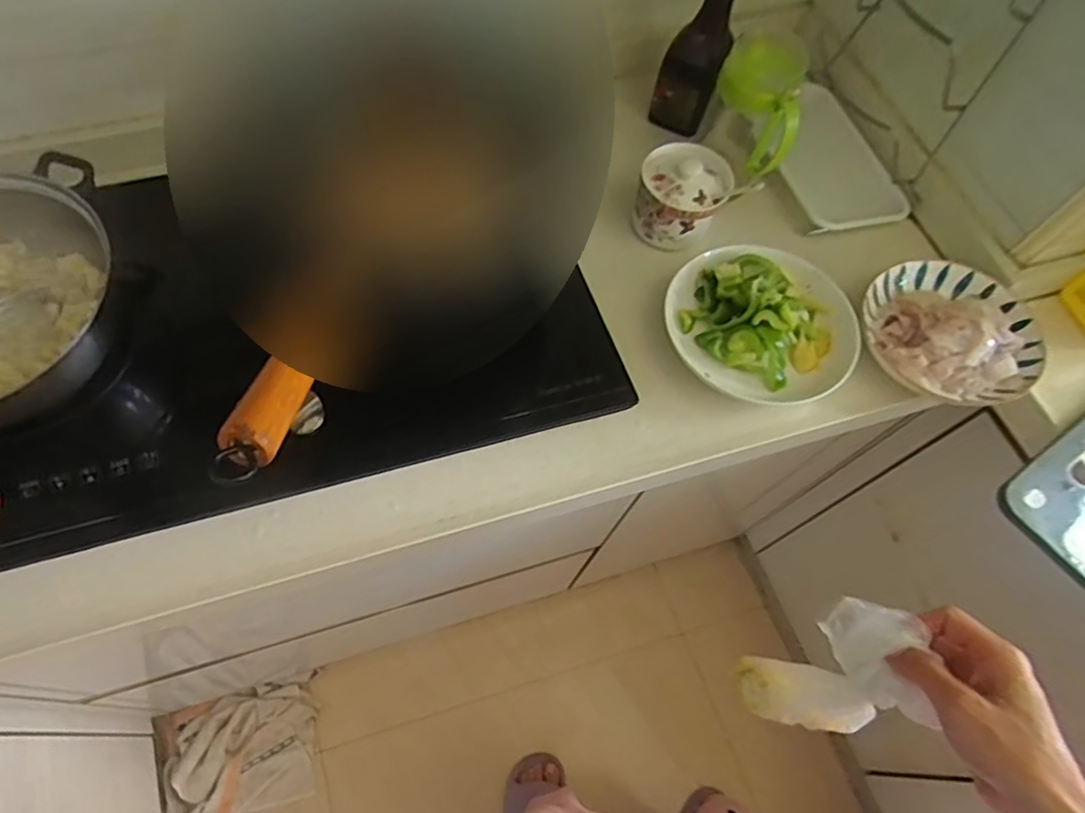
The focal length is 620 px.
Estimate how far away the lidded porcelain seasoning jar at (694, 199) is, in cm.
69.3
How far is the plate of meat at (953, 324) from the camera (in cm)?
65.4
